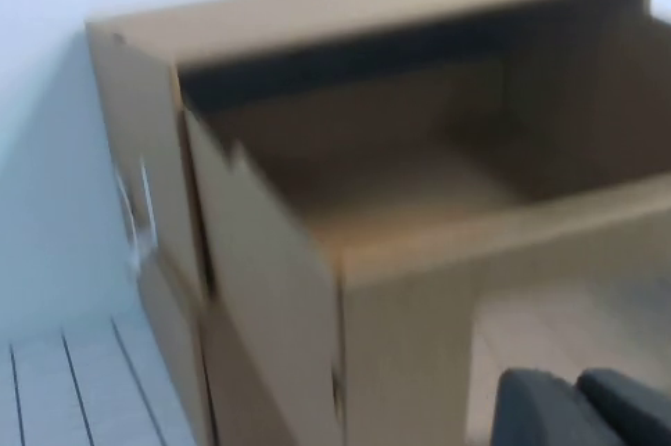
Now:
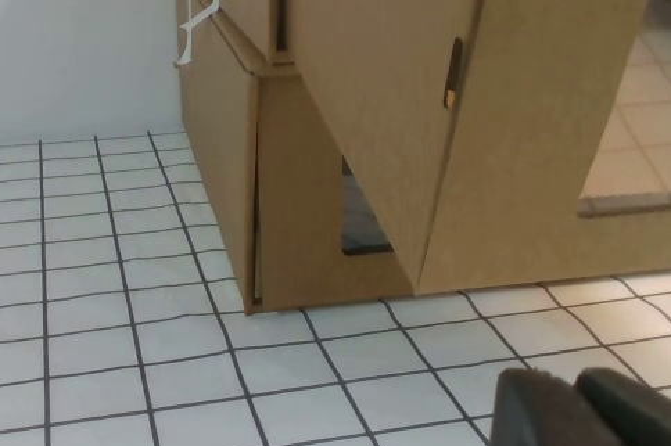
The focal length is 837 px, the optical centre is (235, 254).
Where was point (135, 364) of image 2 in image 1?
out of view
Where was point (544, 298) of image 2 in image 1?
out of view
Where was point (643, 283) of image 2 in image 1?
hidden
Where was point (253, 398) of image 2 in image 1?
out of view
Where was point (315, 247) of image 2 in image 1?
out of view
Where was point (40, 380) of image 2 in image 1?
out of view
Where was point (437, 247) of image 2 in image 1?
out of view
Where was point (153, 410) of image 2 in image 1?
out of view
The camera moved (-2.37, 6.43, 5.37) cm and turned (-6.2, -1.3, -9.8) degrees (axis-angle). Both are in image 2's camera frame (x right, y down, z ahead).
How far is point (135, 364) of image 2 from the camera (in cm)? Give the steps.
Same point in image 1: out of view, so can't triangulate
Estimated depth ≈ 41.5 cm
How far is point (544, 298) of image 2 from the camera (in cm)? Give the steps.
Same point in image 1: out of view, so can't triangulate
Estimated depth ≈ 47.0 cm
